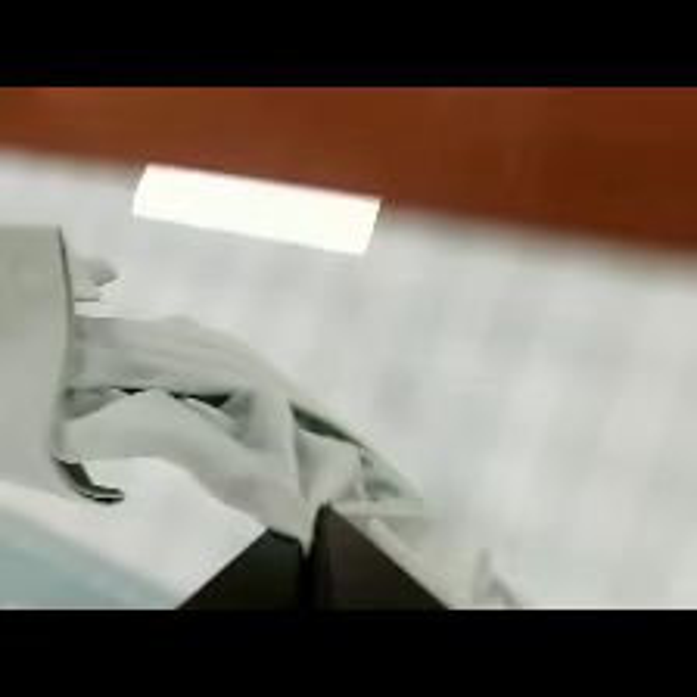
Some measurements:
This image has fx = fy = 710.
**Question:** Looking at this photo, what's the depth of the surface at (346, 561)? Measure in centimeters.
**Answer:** That's 15.4 centimeters.

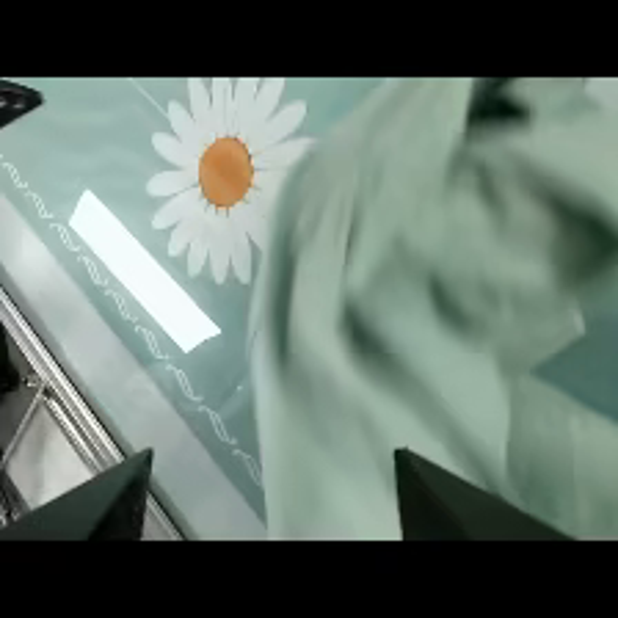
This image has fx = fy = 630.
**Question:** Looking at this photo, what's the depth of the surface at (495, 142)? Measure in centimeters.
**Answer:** That's 27.3 centimeters.

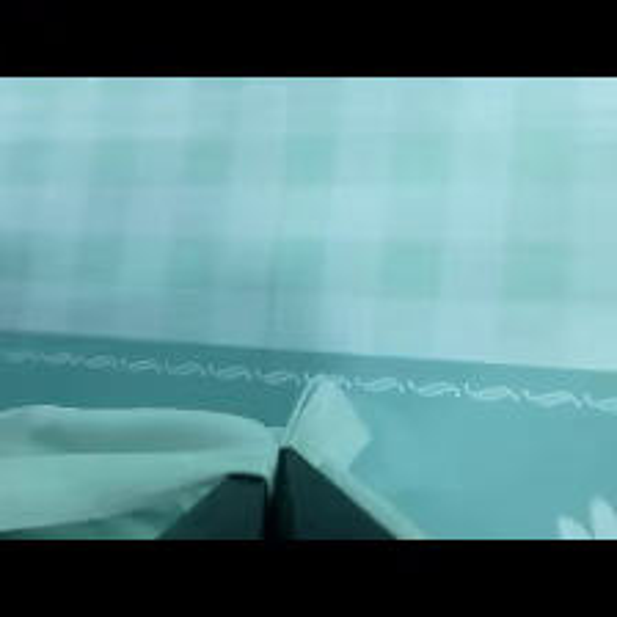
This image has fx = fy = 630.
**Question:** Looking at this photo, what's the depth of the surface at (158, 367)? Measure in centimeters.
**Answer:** That's 46.7 centimeters.

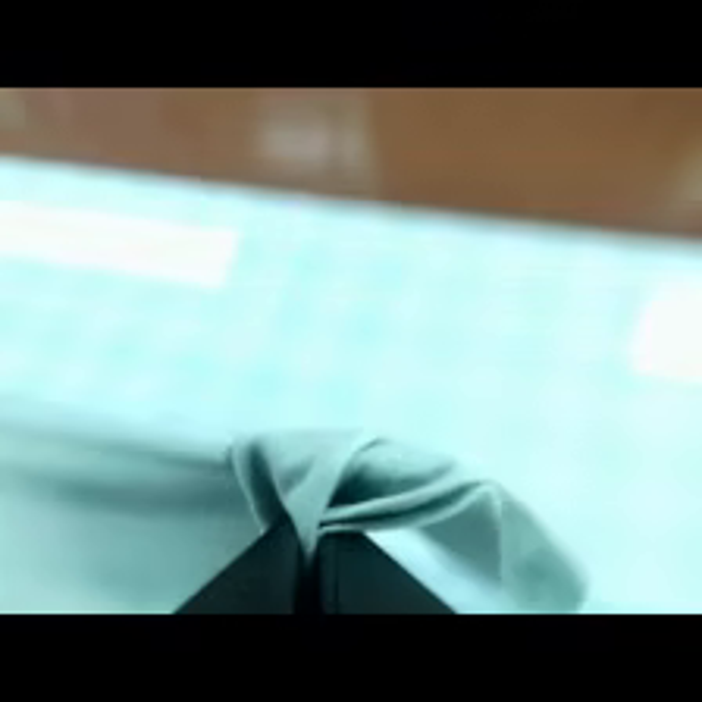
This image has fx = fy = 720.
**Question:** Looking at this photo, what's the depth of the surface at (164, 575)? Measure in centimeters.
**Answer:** That's 44.6 centimeters.

